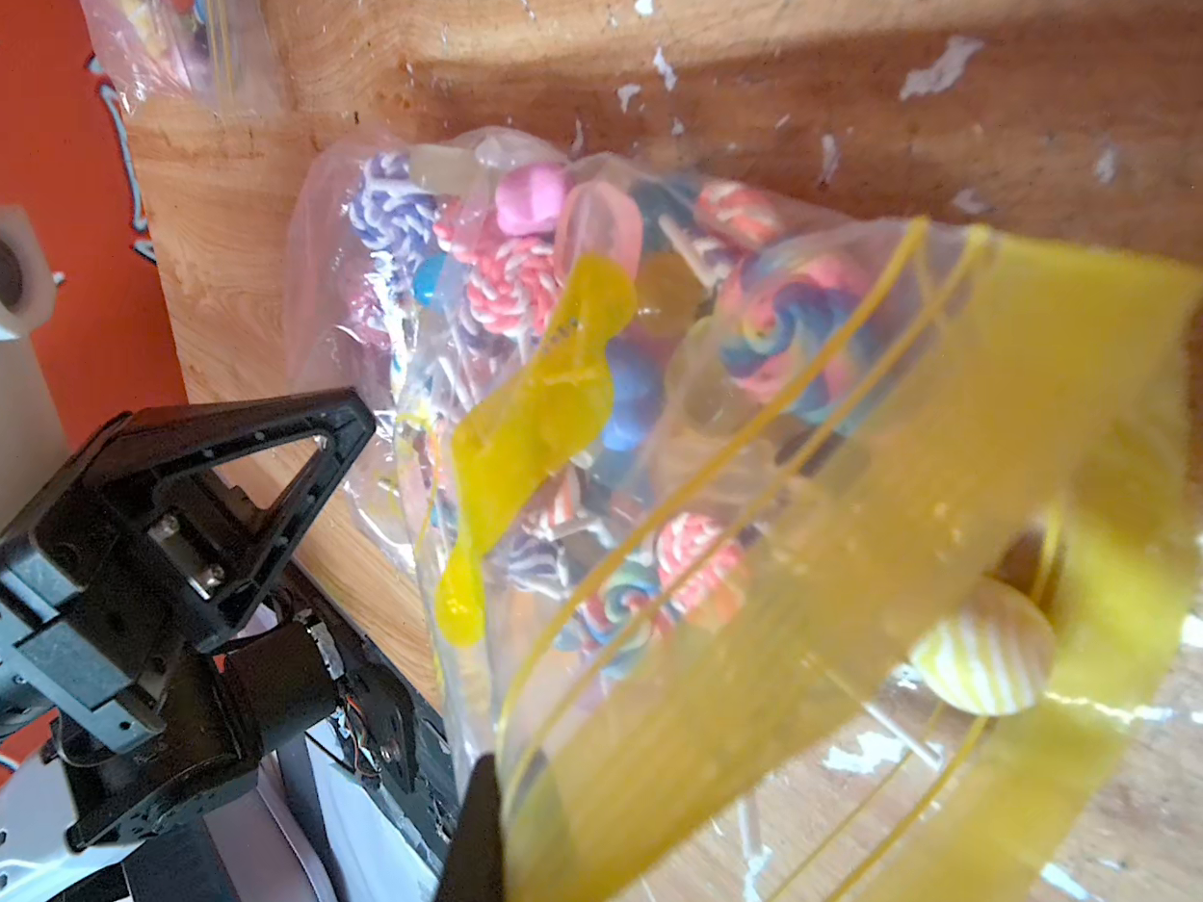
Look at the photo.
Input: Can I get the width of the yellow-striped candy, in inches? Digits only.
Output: 0.8
